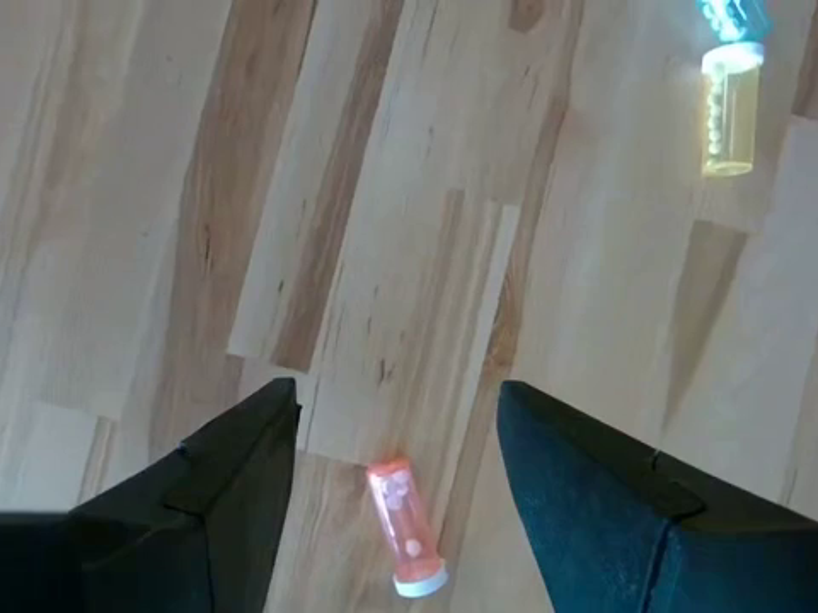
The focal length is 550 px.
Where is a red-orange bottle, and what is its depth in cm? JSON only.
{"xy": [404, 532], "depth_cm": 28.7}
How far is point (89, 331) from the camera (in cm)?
28.5
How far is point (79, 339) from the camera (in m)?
0.28
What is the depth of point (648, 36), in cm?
29.9
